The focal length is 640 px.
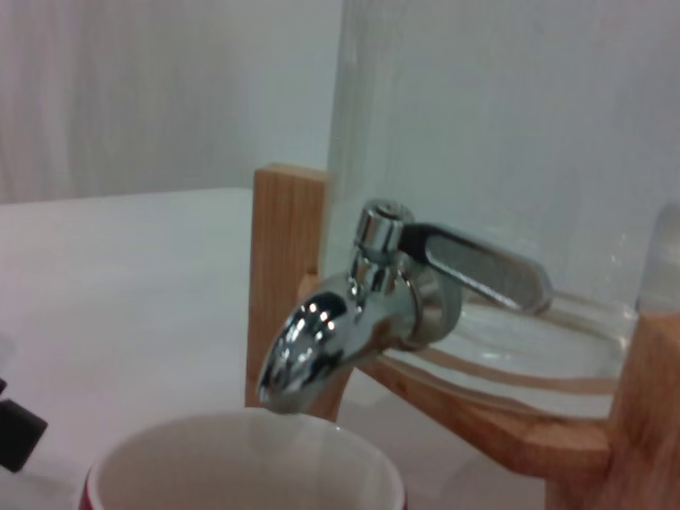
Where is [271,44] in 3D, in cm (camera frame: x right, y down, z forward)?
(-7.5, -21.1, 63.6)

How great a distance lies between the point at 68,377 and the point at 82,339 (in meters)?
0.04

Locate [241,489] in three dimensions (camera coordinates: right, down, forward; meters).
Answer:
(-0.037, 0.081, 0.227)

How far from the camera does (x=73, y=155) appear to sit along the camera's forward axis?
97.0 centimetres

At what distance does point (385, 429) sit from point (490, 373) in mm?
169

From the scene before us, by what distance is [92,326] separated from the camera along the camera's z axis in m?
0.44

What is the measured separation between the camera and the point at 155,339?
1.431 feet

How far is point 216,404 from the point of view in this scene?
0.38 meters

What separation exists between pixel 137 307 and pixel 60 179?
2.107 ft

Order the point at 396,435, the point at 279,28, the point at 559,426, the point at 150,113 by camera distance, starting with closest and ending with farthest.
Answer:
the point at 559,426 < the point at 396,435 < the point at 279,28 < the point at 150,113

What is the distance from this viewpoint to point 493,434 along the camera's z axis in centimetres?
20.8

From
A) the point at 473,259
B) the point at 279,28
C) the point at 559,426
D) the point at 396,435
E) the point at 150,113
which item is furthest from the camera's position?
the point at 150,113

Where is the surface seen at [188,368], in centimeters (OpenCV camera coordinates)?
(-10.1, 6.9, 40.9)

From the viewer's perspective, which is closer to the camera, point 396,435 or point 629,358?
point 629,358

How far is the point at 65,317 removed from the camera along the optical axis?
44.7 cm

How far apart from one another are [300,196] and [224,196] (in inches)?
18.79

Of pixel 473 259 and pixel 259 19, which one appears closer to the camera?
pixel 473 259

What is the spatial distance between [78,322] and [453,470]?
0.27 m

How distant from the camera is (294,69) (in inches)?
24.79

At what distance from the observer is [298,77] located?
0.62 metres

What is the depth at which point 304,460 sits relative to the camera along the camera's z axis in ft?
0.74

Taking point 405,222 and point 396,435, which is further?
point 396,435

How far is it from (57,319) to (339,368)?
32.0cm
